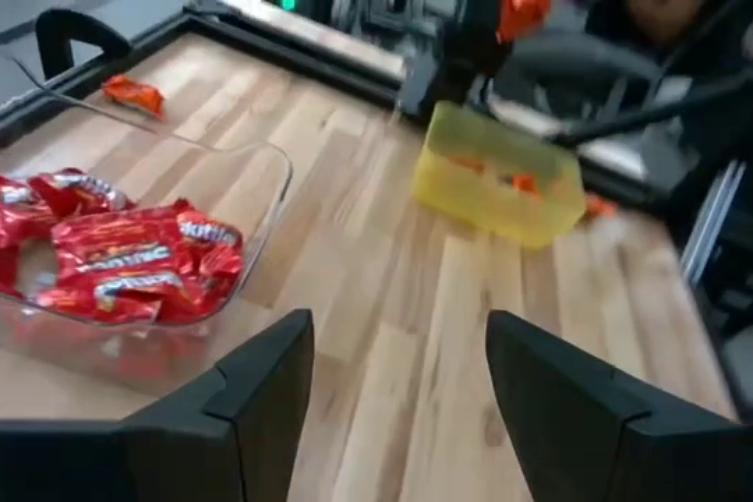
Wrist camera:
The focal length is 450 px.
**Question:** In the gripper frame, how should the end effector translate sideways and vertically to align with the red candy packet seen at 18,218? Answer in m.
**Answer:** 0.263 m to the left, 0.031 m down

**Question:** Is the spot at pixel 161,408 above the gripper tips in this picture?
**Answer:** no

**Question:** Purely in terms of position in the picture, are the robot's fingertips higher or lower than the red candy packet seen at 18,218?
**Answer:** lower

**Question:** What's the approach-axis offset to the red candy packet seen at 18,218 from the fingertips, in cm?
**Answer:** about 21.8 cm

